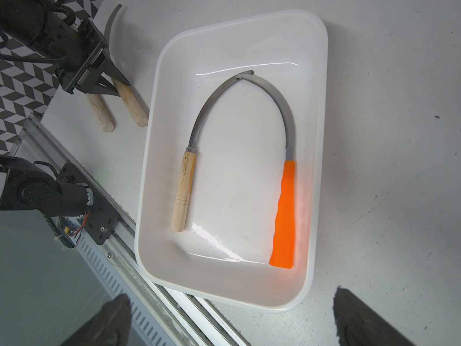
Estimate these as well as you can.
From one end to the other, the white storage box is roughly 13.6 inches.
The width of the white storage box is 9.4 inches.
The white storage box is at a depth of 12.1 inches.
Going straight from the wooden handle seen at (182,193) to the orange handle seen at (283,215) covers 6.2 inches.
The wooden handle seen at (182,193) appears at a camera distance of 12.9 inches.
